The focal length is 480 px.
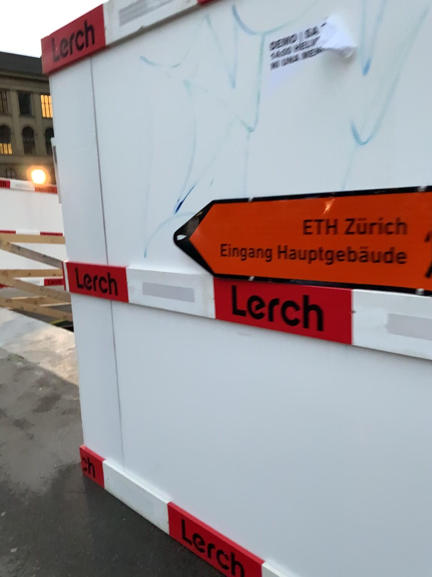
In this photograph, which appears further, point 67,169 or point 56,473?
point 56,473

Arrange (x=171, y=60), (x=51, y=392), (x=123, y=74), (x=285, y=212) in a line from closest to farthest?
(x=285, y=212), (x=171, y=60), (x=123, y=74), (x=51, y=392)

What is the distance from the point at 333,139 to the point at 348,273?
0.34 metres

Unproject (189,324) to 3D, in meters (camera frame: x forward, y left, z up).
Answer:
(1.73, 0.09, -0.15)

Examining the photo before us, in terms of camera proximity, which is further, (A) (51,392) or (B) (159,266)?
(A) (51,392)

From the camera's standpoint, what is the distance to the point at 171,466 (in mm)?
1961

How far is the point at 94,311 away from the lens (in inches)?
86.6

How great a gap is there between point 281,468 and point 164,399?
1.89 ft

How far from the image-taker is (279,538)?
62.9 inches

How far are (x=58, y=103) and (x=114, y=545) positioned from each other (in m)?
1.89

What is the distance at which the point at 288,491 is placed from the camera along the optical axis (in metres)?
1.54

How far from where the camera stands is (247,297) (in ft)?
4.83

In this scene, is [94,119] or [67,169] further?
[67,169]

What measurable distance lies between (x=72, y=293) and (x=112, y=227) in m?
0.50

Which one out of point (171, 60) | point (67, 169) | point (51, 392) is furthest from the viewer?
point (51, 392)

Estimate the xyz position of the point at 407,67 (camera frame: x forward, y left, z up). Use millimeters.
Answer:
(1063, -428, 477)

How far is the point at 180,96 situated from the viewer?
5.26 feet

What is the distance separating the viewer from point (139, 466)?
2.14 meters

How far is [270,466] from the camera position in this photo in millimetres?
1573

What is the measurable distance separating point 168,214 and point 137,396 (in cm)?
83

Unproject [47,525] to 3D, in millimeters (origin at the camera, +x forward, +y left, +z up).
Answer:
(2082, 732, -1058)

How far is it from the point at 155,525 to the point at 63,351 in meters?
2.51

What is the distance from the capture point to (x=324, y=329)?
1.30 metres
